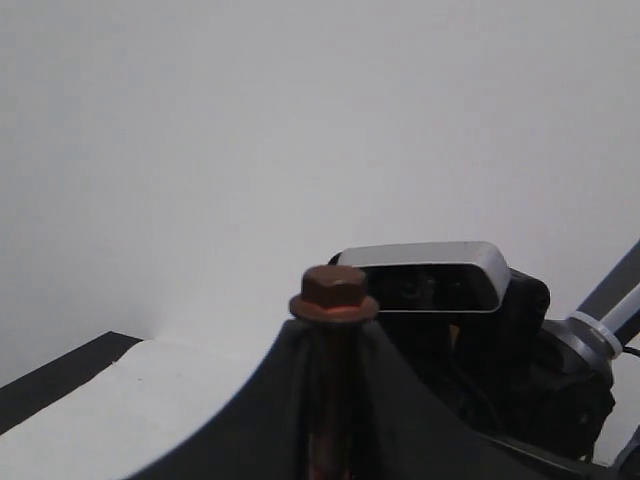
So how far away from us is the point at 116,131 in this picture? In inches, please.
28.7 inches.
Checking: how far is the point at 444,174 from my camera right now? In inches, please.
25.5 inches.
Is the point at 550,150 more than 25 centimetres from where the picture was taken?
Yes.
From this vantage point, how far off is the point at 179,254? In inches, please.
29.8 inches.
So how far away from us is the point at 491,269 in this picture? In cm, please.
19.5 centimetres.
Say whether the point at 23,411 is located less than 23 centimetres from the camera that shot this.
No.
